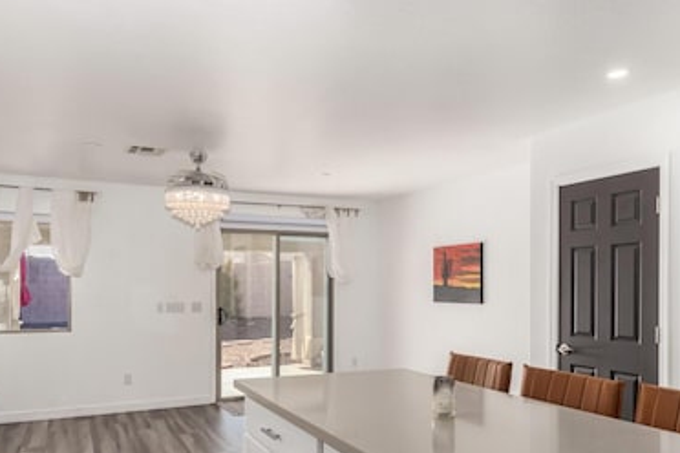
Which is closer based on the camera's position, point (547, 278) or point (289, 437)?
point (289, 437)

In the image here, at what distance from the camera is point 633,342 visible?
3.39 meters

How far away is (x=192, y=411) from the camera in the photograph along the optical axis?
5717mm

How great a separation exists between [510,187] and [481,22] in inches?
119

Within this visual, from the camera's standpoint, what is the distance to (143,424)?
5.18 meters

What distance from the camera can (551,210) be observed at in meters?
4.04

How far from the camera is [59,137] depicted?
13.7 feet

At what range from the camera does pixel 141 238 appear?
5.97m

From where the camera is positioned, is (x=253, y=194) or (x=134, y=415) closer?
(x=134, y=415)

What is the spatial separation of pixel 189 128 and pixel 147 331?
289cm

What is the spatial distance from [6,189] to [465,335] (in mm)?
4885

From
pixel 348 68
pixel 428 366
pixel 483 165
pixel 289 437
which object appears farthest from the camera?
pixel 428 366

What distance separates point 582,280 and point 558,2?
6.84 ft

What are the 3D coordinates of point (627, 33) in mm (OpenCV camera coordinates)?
(1275, -840, 2583)

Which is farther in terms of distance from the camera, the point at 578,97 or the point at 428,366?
the point at 428,366

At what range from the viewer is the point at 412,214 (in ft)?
22.3

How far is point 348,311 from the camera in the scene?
7218 mm

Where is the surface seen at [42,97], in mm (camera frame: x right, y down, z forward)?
(-1767, -750, 3313)

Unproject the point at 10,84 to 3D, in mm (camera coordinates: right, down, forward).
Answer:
(-1832, -771, 3095)

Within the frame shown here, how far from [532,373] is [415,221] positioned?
13.6 ft

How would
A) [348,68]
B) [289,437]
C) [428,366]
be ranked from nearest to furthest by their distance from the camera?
[289,437]
[348,68]
[428,366]

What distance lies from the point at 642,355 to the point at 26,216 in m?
5.40

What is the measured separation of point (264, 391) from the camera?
2371 mm
